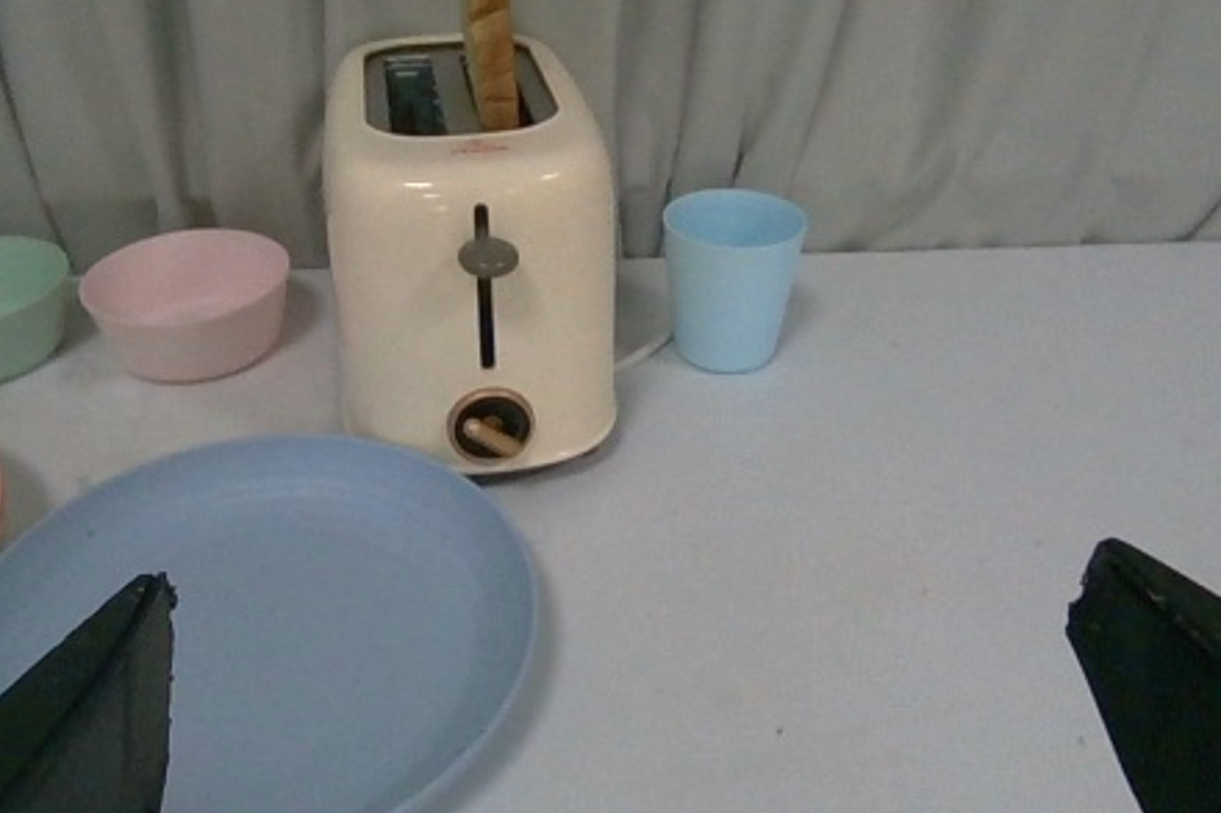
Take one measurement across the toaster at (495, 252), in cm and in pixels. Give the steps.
True span: about 12.6 cm
Endpoints: (330, 261), (613, 246)
Span in the image = sqrt((613 - 330)^2 + (261 - 246)^2) = 283 px
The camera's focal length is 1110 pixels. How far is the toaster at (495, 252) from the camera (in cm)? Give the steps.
Depth = focal length * true span / span in the image = 1110 * 12.6 / 283 = 49.4 cm
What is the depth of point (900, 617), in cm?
45.6
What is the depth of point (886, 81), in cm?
65.2
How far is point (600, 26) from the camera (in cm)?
61.6
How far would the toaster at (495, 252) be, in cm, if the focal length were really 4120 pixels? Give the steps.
Depth = focal length * true span / span in the image = 4120 * 12.6 / 283 = 183.4 cm
